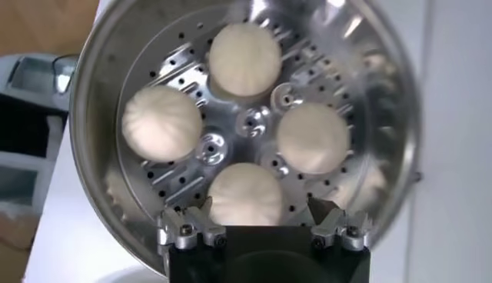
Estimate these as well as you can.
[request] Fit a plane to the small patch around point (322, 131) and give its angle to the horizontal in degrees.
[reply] ~17°
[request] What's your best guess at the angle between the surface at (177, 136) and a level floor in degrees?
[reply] ~35°
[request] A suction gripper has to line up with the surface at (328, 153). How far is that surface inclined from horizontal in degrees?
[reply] ~16°
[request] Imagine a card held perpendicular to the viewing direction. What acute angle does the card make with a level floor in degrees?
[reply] ~7°
